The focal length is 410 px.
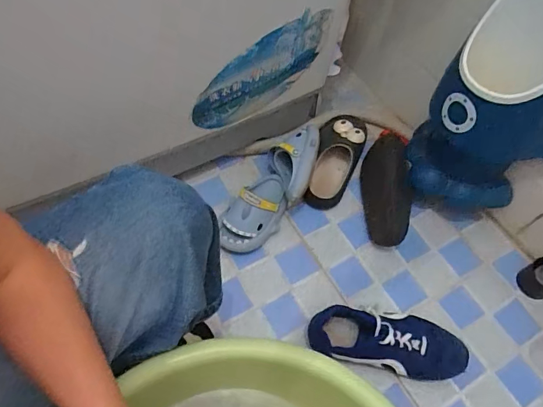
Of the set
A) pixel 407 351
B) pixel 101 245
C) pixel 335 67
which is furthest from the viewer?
pixel 335 67

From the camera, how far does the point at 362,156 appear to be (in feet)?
3.010

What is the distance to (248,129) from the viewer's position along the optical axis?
838mm

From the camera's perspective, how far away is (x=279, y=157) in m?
0.857

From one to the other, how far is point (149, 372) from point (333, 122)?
672mm

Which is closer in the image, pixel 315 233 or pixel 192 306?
pixel 192 306

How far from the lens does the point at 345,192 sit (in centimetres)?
90.9

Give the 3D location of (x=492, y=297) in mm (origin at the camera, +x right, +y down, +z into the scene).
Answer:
(434, 186, 831)

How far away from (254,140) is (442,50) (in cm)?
73.6

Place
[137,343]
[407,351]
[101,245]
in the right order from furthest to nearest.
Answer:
[407,351] → [137,343] → [101,245]

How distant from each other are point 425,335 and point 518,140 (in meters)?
0.371

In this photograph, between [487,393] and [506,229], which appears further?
[506,229]

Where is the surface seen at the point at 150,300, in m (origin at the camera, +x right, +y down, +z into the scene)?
(-0.114, 0.091, 0.386)

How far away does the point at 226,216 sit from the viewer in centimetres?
80.2

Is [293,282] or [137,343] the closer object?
[137,343]

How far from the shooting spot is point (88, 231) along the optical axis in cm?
38.2

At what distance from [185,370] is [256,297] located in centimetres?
34.8

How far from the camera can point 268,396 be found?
496mm

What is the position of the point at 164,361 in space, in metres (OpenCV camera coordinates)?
(-0.110, 0.162, 0.422)

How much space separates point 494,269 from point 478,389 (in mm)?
240

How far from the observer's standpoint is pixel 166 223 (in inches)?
15.01

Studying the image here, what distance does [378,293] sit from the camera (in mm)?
804

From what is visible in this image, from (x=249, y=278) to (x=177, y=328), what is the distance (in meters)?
0.401
